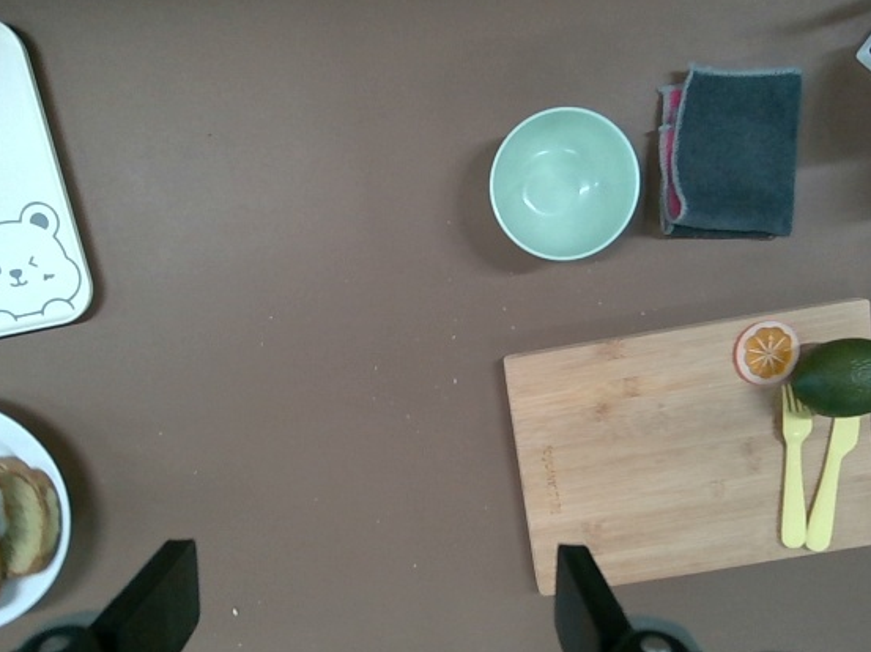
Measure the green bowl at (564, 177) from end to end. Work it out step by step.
Real span ≈ 12.1 cm
Endpoints: (564, 107), (564, 260)
Apparent span = 260 − 107 = 153 px
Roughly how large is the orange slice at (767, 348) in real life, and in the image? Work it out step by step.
Real span ≈ 5.7 cm
Endpoints: (767, 322), (767, 385)
Apparent span = 385 − 322 = 63 px
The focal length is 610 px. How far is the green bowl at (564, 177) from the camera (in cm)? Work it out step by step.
Distance = focal length × real span / apparent span = 610 × 12.1 / 153 = 48.2 cm
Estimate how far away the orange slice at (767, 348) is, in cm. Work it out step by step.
Distance = focal length × real span / apparent span = 610 × 5.7 / 63 = 55.2 cm
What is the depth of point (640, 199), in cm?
53.8
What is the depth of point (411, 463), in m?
0.58
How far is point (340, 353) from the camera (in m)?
0.56
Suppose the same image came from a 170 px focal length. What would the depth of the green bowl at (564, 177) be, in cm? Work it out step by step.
Distance = focal length × real span / apparent span = 170 × 12.1 / 153 = 13.4 cm
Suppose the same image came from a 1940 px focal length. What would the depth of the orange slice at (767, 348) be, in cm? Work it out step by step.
Distance = focal length × real span / apparent span = 1940 × 5.7 / 63 = 175.5 cm
